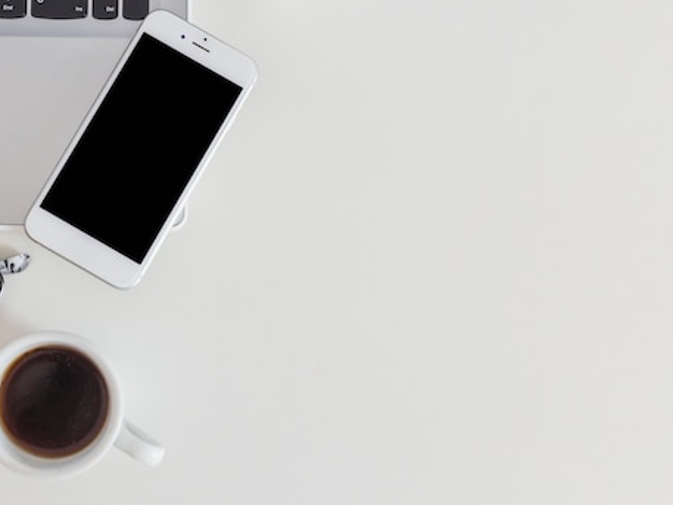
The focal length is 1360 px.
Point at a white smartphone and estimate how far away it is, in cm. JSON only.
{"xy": [140, 149], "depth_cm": 69.0}
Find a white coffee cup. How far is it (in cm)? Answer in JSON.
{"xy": [18, 392], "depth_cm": 69.7}
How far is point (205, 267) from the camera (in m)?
0.73
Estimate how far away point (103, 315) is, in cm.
72.7
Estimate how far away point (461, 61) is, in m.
0.74
